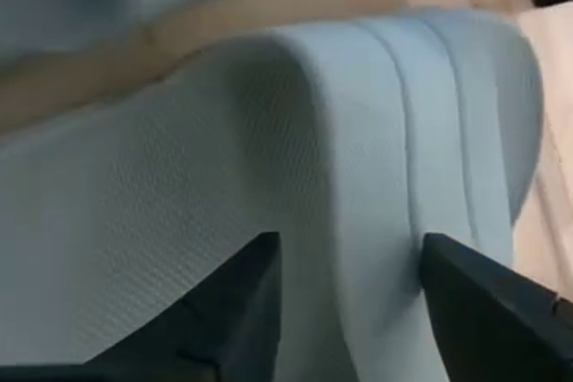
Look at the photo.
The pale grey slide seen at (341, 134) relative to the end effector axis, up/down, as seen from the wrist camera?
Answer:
1.0 inches up
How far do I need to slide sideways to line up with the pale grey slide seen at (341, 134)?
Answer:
0.2 inches to the left
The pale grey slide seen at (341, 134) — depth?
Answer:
Roughly 4.0 inches
